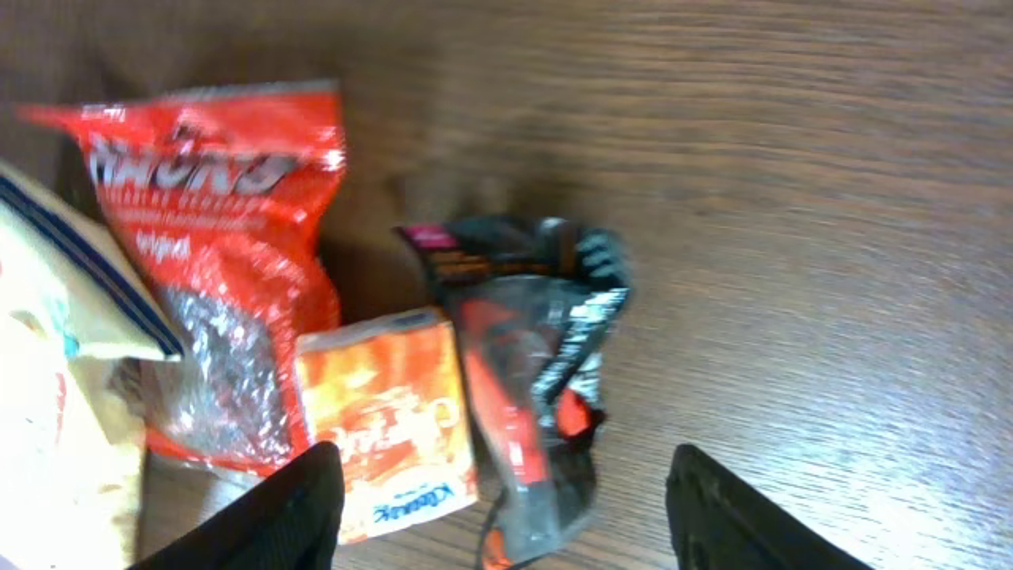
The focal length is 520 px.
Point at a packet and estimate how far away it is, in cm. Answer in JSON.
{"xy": [377, 366], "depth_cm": 16.9}
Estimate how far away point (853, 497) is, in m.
0.175
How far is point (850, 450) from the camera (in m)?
0.172
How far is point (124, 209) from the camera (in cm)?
18.6
